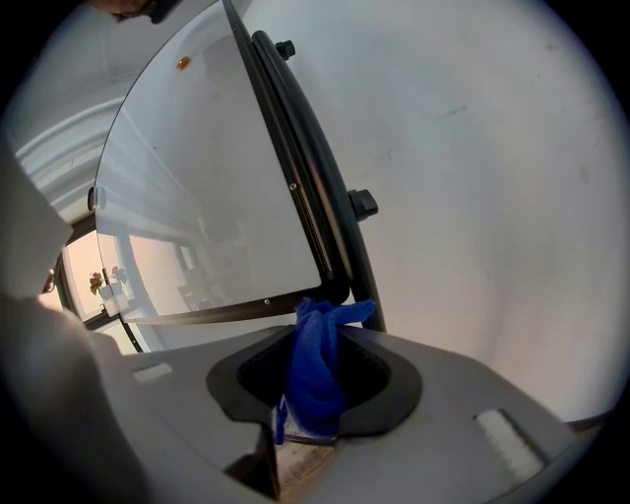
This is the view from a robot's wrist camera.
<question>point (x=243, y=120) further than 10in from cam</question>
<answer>nope</answer>
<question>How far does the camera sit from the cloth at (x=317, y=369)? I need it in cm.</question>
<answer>7.8cm</answer>
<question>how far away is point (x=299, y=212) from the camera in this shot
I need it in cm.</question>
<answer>11.0cm</answer>
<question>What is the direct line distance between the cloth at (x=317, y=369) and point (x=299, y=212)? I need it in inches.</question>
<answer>4.3in</answer>
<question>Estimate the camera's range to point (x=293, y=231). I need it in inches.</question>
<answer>4.6in</answer>
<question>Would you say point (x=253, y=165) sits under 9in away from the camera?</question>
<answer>yep</answer>
